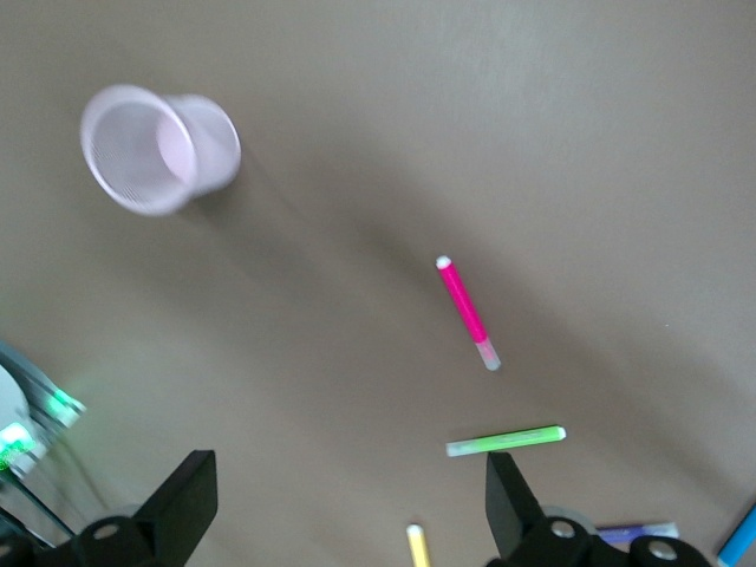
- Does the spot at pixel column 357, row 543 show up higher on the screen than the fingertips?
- No.
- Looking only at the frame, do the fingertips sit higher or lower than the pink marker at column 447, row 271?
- Lower.
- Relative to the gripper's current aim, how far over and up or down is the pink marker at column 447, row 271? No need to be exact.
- 0.07 meters right and 0.05 meters up.
